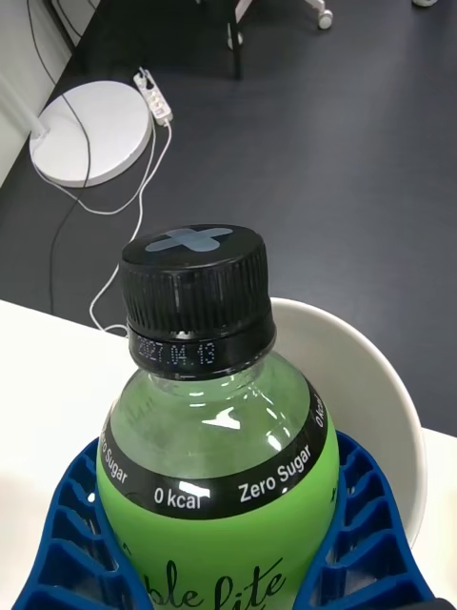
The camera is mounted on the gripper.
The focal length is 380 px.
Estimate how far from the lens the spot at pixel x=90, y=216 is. Approximately 1.50 meters.
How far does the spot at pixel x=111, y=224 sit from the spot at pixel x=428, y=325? They're about 1.19 meters apart.
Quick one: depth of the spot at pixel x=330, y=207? The camera is 1.35 meters from the spot at pixel x=330, y=207.
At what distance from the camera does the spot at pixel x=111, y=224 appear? Looks like 1.47 meters.
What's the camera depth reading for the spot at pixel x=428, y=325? The spot at pixel x=428, y=325 sits about 1.15 meters away.
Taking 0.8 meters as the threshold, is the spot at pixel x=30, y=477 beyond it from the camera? no
